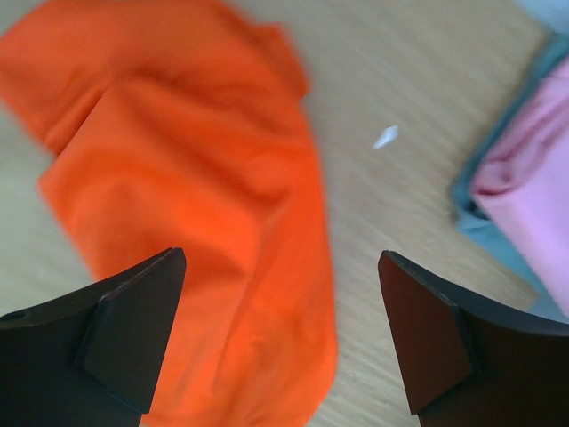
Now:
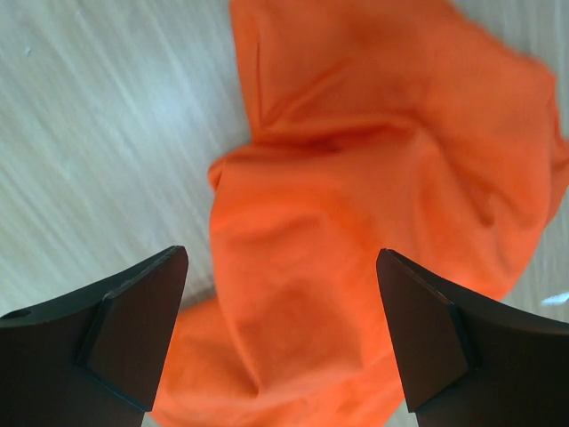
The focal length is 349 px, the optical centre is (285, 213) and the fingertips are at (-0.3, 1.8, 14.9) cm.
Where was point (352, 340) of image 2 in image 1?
[221, 258]
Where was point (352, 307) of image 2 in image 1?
[203, 233]
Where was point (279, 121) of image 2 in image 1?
[50, 129]
